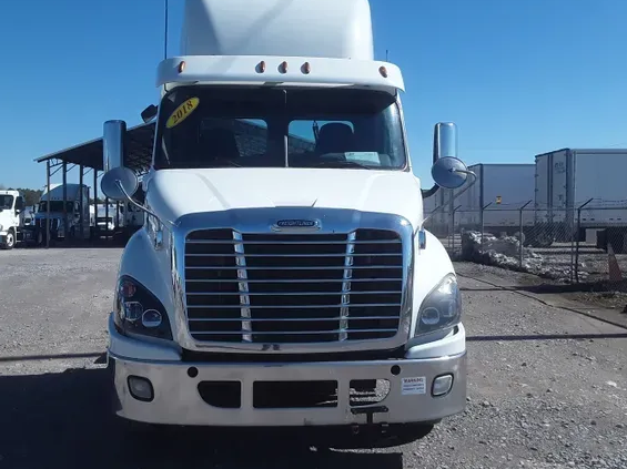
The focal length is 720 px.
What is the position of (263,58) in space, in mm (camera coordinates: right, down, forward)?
(-422, -1489, 6125)

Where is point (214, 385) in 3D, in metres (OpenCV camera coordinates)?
(-0.60, 0.91, 4.36)

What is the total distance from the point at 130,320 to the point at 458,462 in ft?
8.03

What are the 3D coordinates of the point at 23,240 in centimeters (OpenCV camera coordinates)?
(-1393, 27, 3460)

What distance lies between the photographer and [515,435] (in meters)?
5.60

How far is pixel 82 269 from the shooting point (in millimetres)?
19573

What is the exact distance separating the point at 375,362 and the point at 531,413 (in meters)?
2.44

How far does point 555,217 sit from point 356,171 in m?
25.0

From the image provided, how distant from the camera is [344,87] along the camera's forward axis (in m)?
6.09

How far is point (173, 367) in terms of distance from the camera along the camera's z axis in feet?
14.0

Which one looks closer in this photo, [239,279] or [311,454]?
[239,279]

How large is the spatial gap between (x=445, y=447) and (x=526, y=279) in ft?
41.4

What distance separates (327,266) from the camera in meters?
4.44

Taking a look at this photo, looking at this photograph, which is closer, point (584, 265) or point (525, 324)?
point (525, 324)

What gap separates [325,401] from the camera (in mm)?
4492

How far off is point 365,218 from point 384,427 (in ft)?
4.84

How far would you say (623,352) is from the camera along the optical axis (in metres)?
8.78

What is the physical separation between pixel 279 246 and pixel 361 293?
22.9 inches

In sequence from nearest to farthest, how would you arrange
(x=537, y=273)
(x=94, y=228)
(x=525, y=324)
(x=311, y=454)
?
(x=311, y=454) < (x=525, y=324) < (x=537, y=273) < (x=94, y=228)

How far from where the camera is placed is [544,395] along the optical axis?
6752 mm

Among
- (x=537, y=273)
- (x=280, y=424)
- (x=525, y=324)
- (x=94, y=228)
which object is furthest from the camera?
(x=94, y=228)

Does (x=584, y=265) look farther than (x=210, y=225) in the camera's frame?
Yes

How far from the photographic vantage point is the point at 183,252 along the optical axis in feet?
14.4
